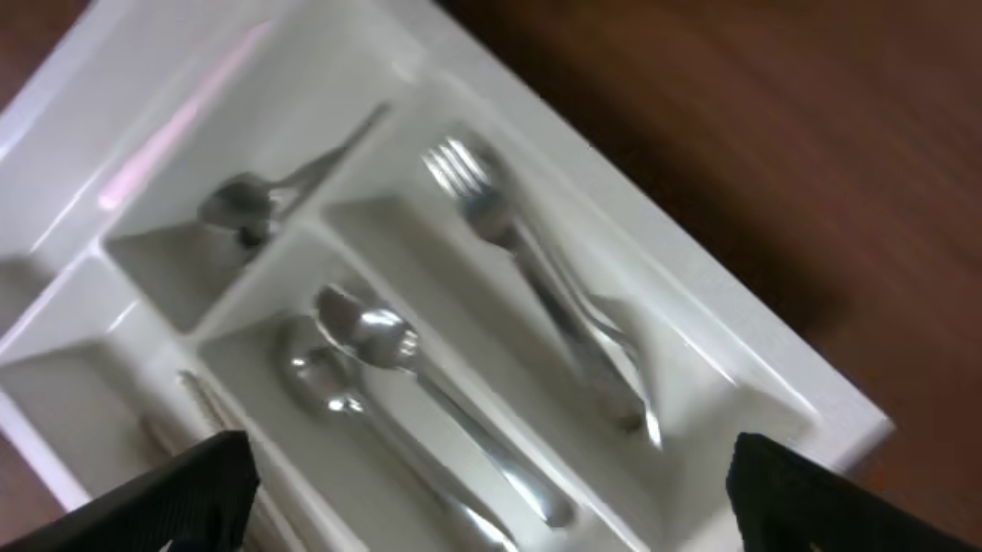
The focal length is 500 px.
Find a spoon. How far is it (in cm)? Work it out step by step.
Pixel: (362, 327)
Endpoints: (324, 289), (571, 519)
Size in pixels = √((571 − 324)² + (519 − 289)²) = 338 px
Physical size ≈ 19.1 cm
Depth = focal length × physical size / size in pixels = 500 × 19.1 / 338 = 28.3 cm
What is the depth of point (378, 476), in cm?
28.7
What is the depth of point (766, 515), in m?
0.082
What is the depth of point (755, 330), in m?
0.223
